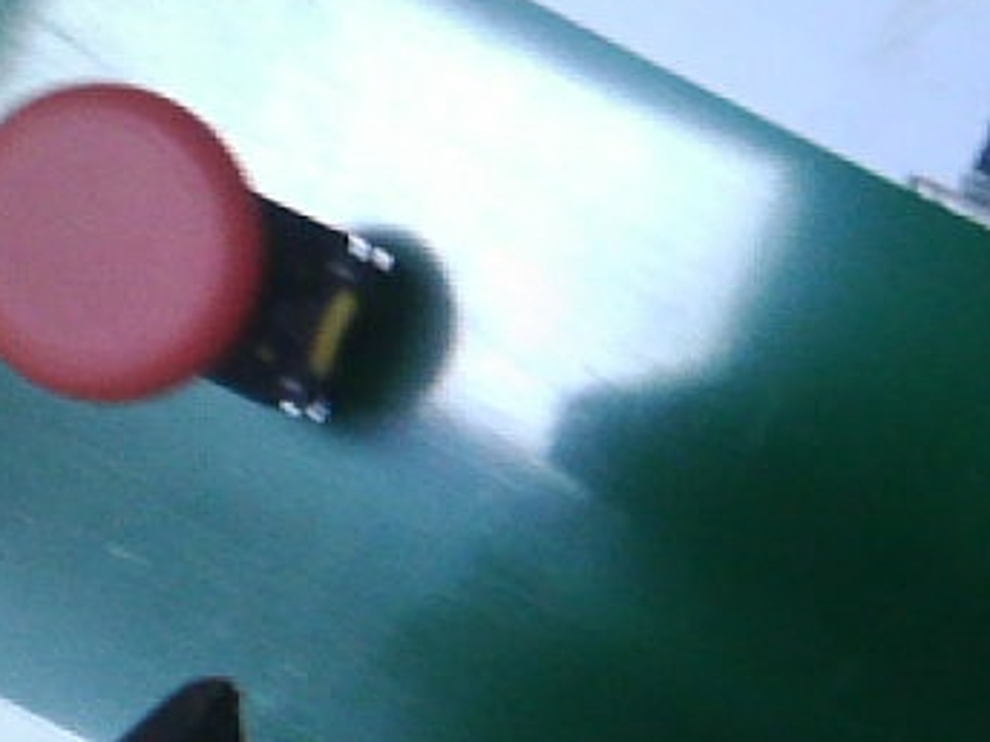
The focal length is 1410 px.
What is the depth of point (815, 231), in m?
0.236
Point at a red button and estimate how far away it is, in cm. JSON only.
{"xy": [102, 220], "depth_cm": 16.2}
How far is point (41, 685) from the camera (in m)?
0.240
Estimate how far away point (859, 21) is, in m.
0.306
